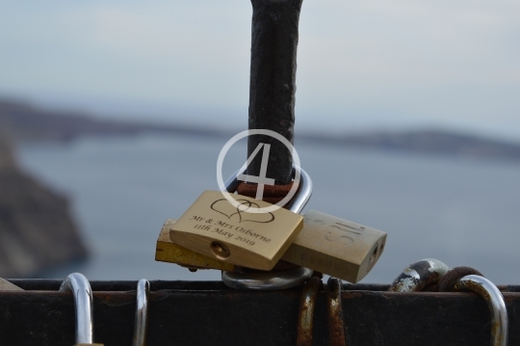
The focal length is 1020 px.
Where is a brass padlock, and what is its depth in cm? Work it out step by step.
Location: (237, 229)
Opposite edges: (174, 224), (296, 235)
Span in pixels = √((296 - 174)² + (235 - 224)²) = 122 px
Actual span ≈ 3.9 cm
Depth = focal length · actual span / span in pixels = 1020 · 3.9 / 122 = 32.6 cm
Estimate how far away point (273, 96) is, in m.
0.33
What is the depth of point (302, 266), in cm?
33.1
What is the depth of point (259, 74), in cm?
33.4
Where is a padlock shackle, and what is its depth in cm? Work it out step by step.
Location: (298, 197)
Opposite edges: (225, 180), (311, 192)
Span in pixels = √((311 - 225)² + (192 - 180)²) = 87 px
Actual span ≈ 3.0 cm
Depth = focal length · actual span / span in pixels = 1020 · 3.0 / 87 = 35.2 cm
